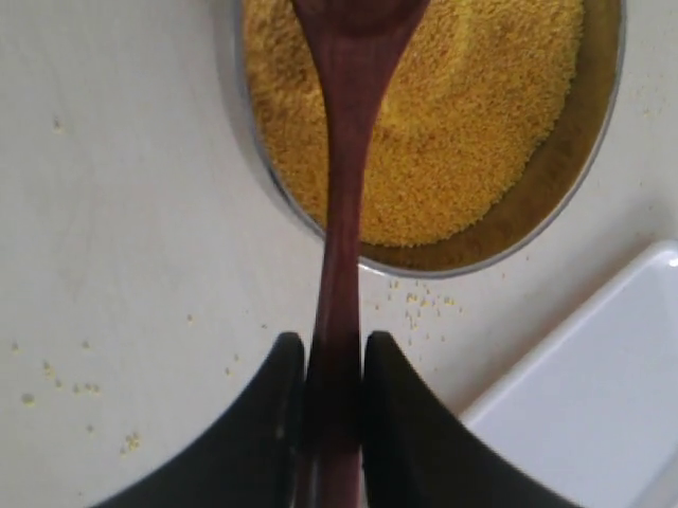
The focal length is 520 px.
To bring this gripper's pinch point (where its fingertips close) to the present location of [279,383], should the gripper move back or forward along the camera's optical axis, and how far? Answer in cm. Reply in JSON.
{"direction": "back", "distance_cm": 2.9}

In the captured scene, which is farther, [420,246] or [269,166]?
[420,246]

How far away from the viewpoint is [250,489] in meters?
0.062

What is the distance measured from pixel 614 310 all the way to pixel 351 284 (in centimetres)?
26.6

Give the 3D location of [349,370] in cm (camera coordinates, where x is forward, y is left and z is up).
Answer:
(10.2, -0.2, -2.7)

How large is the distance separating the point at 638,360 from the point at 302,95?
0.970ft

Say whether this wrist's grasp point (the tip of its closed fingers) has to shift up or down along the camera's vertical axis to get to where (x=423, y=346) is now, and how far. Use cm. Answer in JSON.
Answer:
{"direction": "down", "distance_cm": 2.3}

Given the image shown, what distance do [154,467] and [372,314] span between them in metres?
0.105

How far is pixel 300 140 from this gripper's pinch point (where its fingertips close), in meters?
0.068

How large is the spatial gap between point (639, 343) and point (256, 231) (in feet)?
0.867

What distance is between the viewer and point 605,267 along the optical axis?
0.996 ft

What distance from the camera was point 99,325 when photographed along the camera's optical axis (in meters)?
0.180

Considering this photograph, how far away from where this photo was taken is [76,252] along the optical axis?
17.2cm

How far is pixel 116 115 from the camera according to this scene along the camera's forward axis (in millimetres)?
170

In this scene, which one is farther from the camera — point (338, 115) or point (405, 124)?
point (405, 124)

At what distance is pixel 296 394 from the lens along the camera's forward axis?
90 millimetres

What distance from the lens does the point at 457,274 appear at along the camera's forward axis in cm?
16.5

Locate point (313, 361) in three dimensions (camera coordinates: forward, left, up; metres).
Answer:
(0.102, 0.005, -0.025)

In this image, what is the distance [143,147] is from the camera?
17.6cm

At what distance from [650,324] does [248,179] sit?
0.279 meters

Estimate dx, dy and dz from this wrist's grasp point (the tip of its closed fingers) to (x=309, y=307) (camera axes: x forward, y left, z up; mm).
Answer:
(97, 11, 0)

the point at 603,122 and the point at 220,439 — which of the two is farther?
the point at 603,122

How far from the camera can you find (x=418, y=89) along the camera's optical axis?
0.176 m

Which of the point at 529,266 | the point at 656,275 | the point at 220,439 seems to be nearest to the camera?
the point at 220,439

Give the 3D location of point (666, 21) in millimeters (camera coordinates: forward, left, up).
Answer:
(292, -183, 117)

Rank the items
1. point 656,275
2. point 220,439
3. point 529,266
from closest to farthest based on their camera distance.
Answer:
point 220,439 < point 529,266 < point 656,275

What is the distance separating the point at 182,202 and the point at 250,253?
3.2 centimetres
